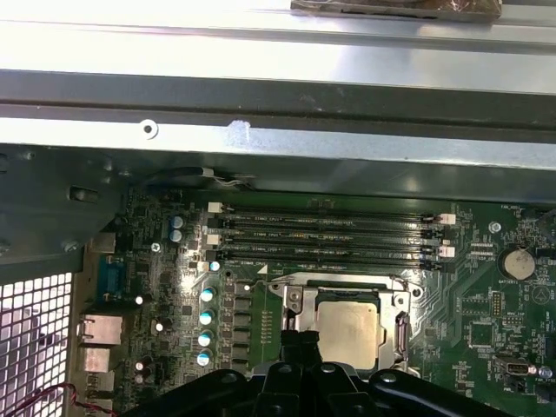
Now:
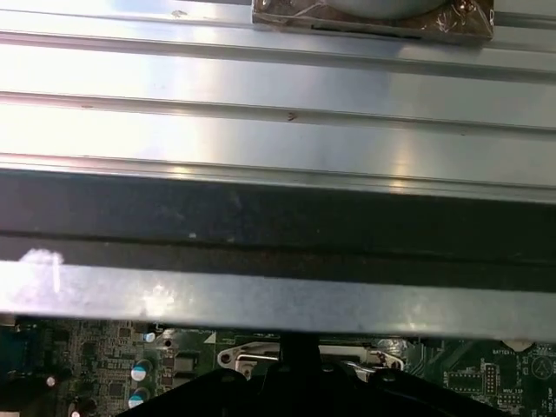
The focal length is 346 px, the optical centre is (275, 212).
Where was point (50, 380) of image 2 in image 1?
[139, 299]
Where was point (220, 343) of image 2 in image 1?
[270, 274]
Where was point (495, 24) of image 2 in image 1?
[503, 3]
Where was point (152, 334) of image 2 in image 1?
[217, 264]
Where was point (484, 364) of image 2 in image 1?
[491, 291]
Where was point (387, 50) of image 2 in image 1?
[407, 30]
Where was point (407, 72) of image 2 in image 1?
[425, 48]
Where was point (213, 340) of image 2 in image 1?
[265, 271]
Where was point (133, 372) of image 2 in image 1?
[202, 294]
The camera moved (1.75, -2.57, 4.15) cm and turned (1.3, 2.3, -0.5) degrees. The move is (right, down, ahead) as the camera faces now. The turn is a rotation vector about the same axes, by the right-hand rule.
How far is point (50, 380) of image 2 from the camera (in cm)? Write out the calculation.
In image 1: (139, 299)
Lens distortion: small
Without the rotation = (139, 299) rotated by (-1.3, -2.3, 0.5) degrees = (121, 308)
Disparity in y = 308 - 380 = -72 px
Pixels from centre = 308 - 212 = 96 px
Depth = (focal length * move down - pixels from centre * move ahead) / disparity = (346 * (-2.57) - 96 * 4.15) / (-72) = (-889.22 - 398.4) / (-72) = -1287.62 / (-72) = 17.9 cm
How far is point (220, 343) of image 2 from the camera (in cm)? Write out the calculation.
In image 1: (270, 274)
Lens distortion: small
Without the rotation = (270, 274) rotated by (-1.3, -2.3, 0.5) degrees = (255, 282)
Disparity in y = 282 - 343 = -61 px
Pixels from centre = 282 - 212 = 70 px
Depth = (focal length * move down - pixels from centre * move ahead) / disparity = (346 * (-2.57) - 70 * 4.15) / (-61) = (-889.22 - 290.5) / (-61) = -1179.72 / (-61) = 19.3 cm
